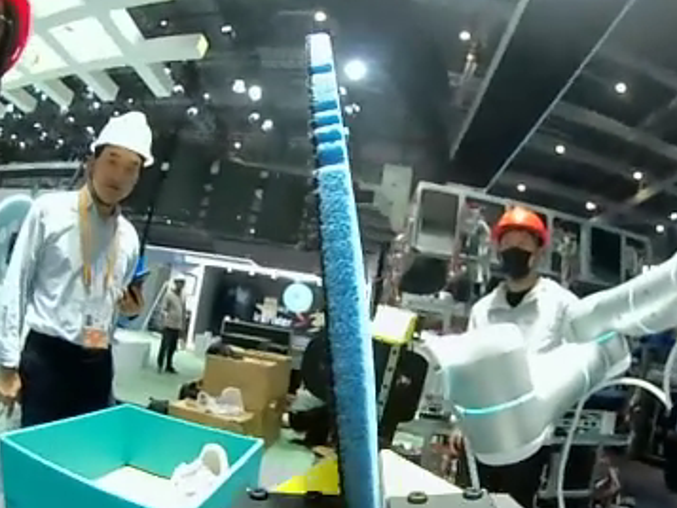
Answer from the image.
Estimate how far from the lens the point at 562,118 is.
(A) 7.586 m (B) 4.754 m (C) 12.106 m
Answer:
B
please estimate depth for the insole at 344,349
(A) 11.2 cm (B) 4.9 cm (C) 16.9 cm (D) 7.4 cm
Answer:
D
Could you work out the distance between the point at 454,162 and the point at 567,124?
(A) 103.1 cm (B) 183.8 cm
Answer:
B
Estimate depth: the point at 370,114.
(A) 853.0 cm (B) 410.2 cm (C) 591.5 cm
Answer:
C
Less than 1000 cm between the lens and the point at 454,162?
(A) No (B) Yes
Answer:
B
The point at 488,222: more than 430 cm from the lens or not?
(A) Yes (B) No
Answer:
B
